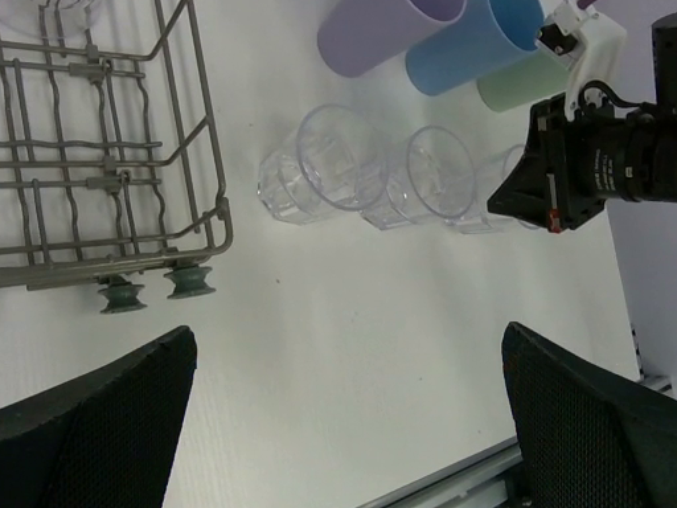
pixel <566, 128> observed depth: 37.1 cm.
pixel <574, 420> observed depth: 9.4 cm.
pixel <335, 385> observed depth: 45.2 cm.
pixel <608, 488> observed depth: 8.1 cm.
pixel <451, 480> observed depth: 50.4 cm.
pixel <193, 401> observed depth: 38.3 cm.
